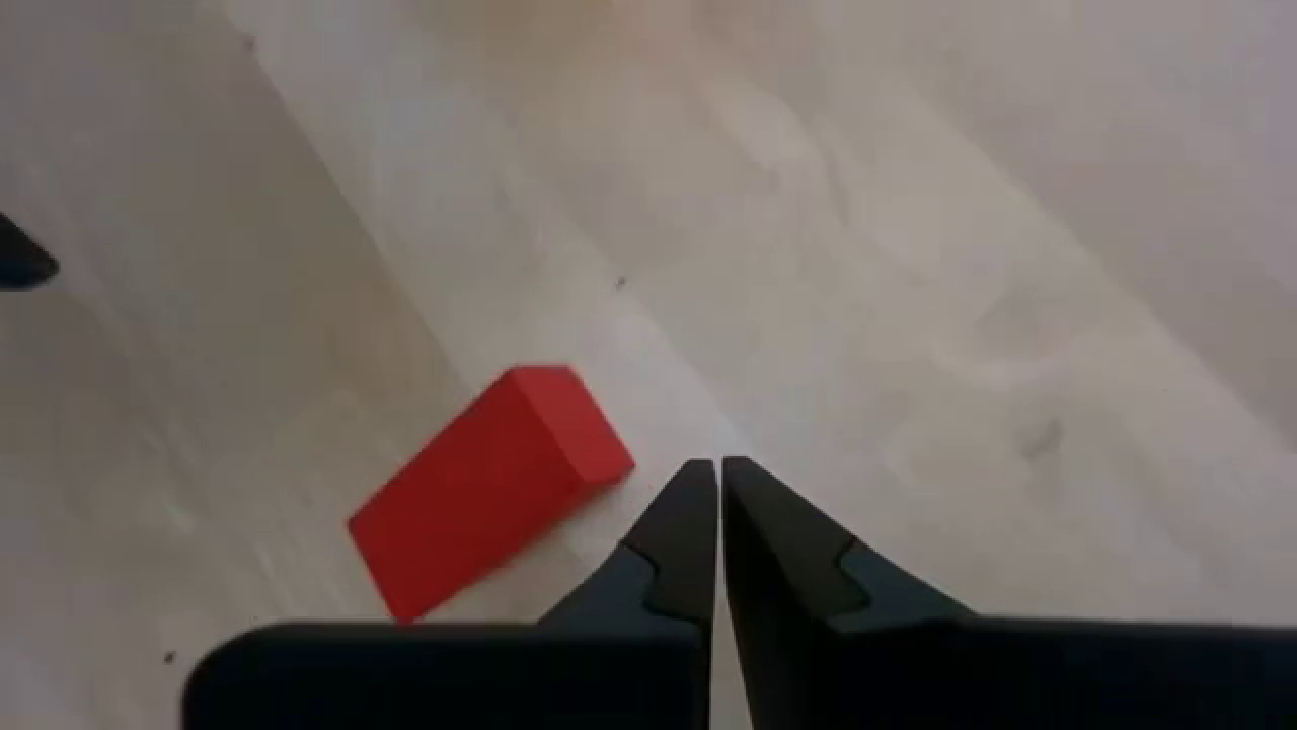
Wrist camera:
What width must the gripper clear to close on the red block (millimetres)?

31

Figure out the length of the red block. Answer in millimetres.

63

